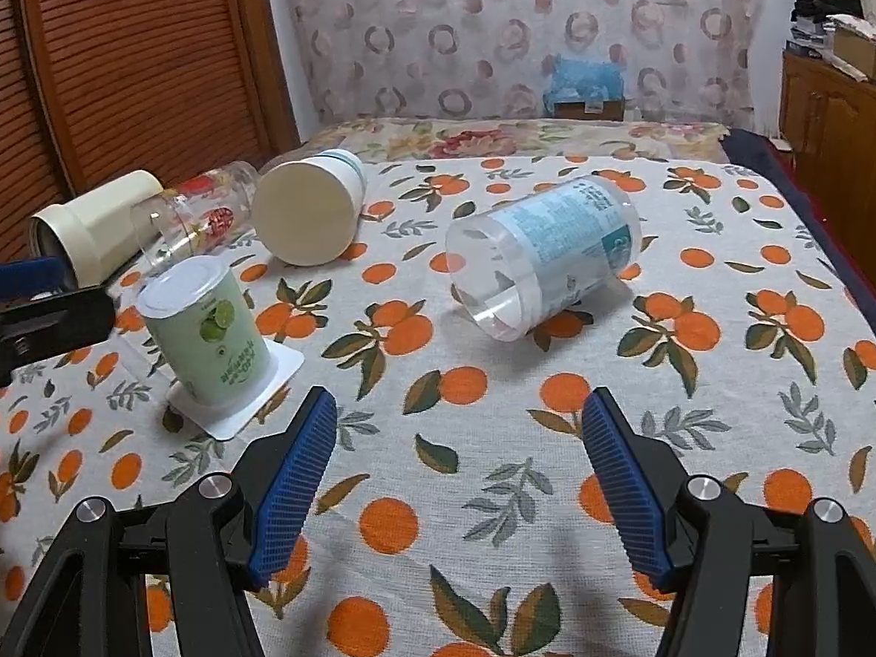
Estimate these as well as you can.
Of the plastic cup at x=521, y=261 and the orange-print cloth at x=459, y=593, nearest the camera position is the orange-print cloth.
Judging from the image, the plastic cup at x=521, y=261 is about 3.9 in long.
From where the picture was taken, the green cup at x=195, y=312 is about 6.4 in away.
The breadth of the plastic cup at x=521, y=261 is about 2.0 in.
